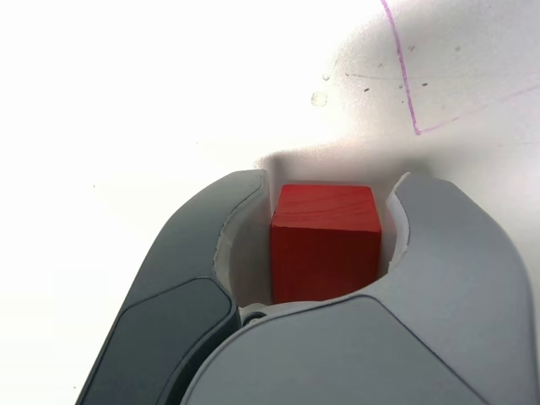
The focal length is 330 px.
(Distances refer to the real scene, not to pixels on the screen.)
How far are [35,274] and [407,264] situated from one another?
0.825ft

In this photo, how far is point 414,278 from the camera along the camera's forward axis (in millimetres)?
65

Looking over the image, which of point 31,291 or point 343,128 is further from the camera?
point 31,291

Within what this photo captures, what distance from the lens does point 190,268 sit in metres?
0.079

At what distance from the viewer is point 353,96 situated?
137 millimetres

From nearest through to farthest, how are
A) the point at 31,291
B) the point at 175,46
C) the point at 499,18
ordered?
the point at 499,18 < the point at 175,46 < the point at 31,291

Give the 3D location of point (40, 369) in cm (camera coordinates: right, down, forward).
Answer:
(-19.4, 14.2, 27.8)

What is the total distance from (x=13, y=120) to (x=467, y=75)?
0.727ft

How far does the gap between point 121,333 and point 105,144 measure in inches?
5.26

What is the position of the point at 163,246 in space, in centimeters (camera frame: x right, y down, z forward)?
(-2.7, 1.2, 8.7)

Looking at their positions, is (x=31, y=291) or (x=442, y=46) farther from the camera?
(x=31, y=291)

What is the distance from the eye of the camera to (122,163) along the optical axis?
175 millimetres

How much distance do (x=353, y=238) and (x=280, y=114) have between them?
6.6 cm

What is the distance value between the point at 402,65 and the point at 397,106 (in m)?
0.016

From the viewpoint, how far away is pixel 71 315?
0.239 metres

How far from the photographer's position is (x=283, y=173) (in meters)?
0.158

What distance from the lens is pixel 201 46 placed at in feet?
0.466

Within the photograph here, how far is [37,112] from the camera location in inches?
6.81

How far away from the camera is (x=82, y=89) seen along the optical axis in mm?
162

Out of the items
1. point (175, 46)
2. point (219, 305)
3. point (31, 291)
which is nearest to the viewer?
point (219, 305)

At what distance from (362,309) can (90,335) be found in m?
0.250

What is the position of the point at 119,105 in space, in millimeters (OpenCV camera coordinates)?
(-73, -48, 162)
